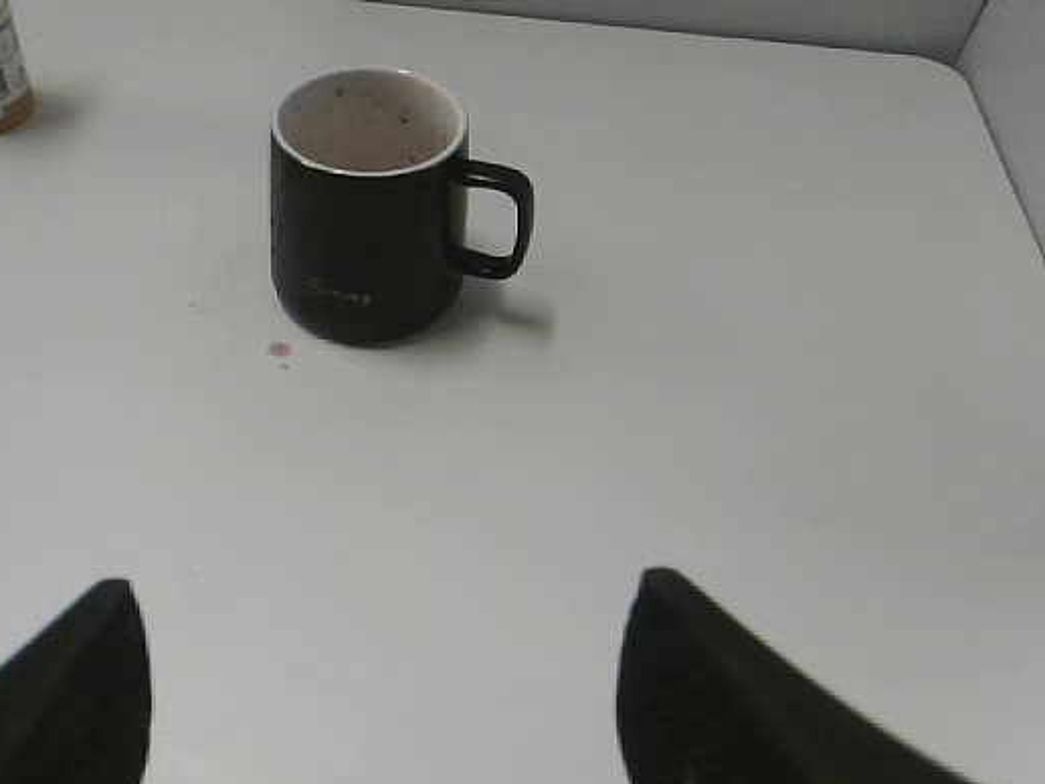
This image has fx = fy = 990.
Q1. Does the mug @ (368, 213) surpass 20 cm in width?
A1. Nope

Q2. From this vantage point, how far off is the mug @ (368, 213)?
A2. 38.8 cm

